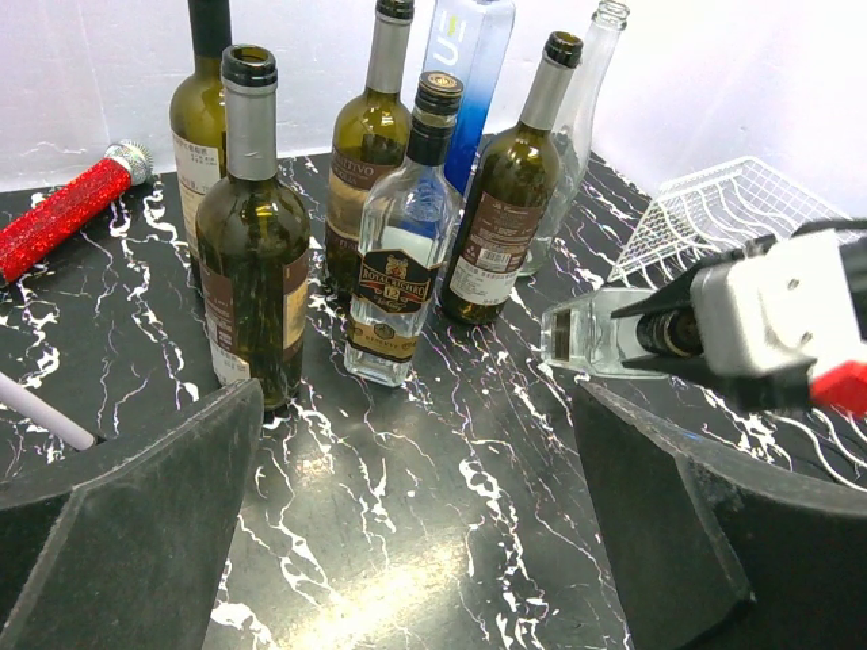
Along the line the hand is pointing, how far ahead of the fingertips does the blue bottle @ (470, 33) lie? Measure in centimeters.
43.6 centimeters
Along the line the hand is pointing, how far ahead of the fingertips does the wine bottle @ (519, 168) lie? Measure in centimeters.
31.5 centimeters
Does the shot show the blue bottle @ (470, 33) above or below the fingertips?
above
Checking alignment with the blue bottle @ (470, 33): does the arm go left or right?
right
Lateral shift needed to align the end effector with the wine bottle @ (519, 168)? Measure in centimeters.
8.3 centimeters right
